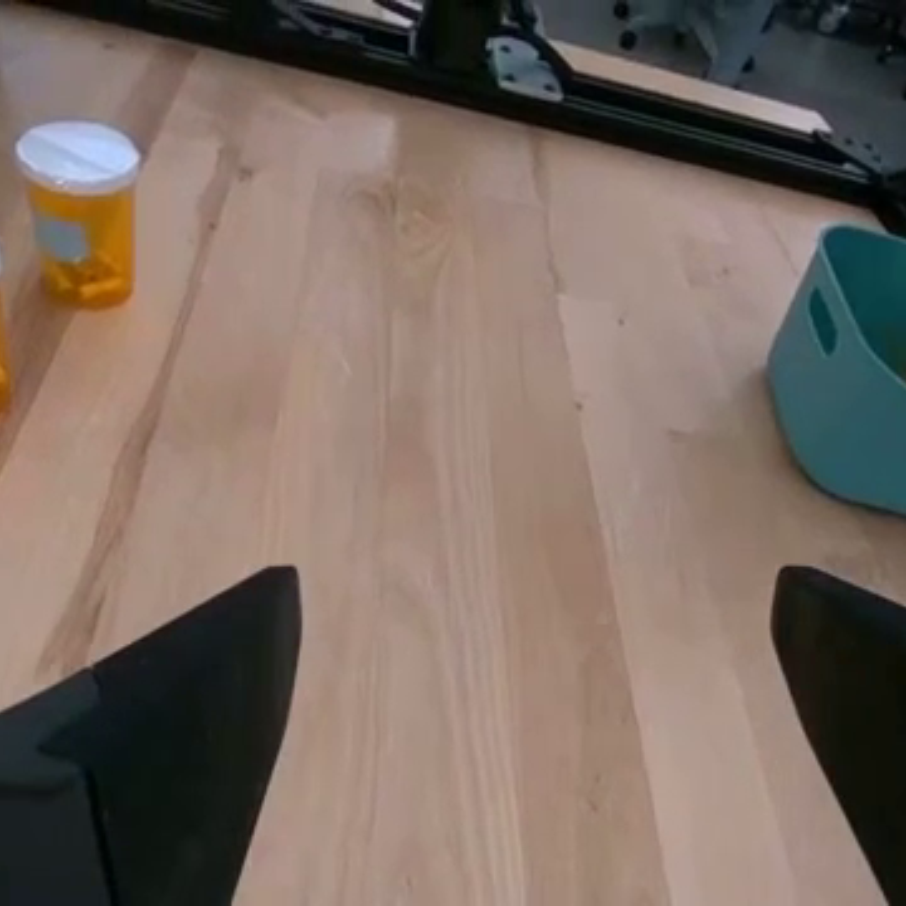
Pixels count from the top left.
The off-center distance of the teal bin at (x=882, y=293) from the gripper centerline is 222 mm right.
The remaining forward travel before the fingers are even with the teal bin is 355 mm.
